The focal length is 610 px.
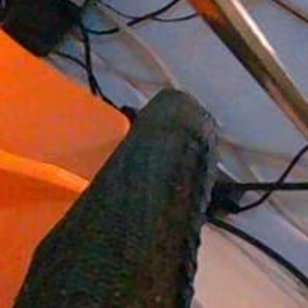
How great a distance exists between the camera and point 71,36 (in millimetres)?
665

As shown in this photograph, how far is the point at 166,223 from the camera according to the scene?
0.235 ft

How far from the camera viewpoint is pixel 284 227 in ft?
1.76

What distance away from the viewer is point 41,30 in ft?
2.07

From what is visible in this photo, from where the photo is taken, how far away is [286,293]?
48.2 centimetres

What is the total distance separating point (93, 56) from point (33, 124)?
36.1 centimetres

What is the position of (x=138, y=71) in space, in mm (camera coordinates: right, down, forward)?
(-16, -87, 634)

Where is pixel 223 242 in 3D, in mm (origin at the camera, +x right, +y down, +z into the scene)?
(58, 72, 498)

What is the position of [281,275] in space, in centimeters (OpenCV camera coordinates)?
(10.8, 10.2, 50.7)

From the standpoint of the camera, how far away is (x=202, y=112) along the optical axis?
0.10 m

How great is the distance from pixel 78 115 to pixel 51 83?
27mm

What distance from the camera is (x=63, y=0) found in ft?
2.07

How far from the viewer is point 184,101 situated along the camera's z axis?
96mm

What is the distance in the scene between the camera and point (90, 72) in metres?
0.61
